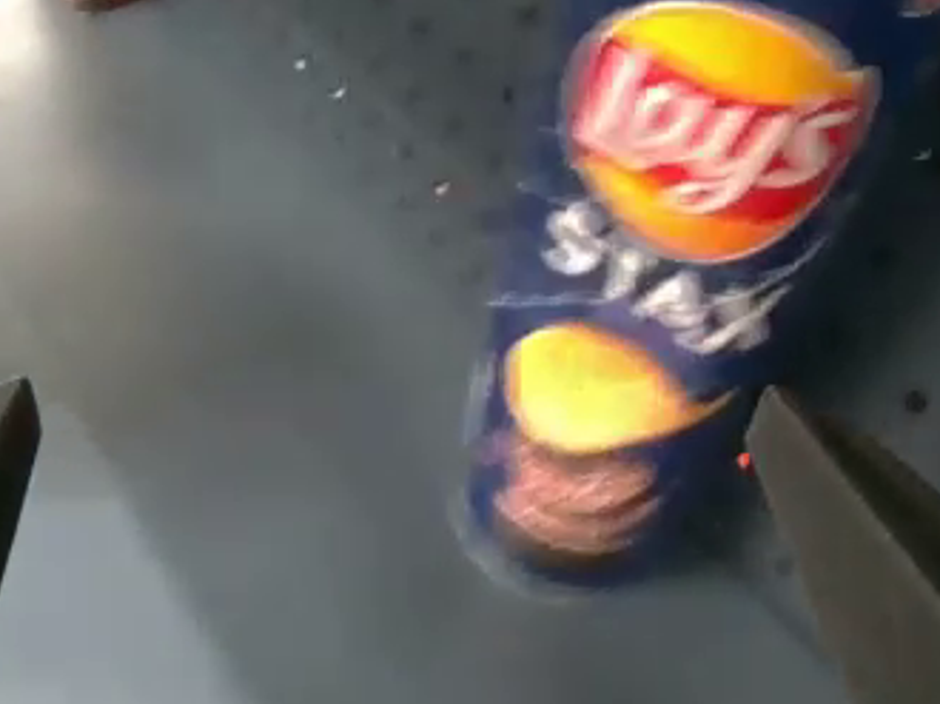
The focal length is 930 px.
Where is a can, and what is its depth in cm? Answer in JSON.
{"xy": [753, 32], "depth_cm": 15.0}
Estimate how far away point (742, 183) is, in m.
0.167
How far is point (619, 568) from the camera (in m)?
0.285
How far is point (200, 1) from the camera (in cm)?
47.4
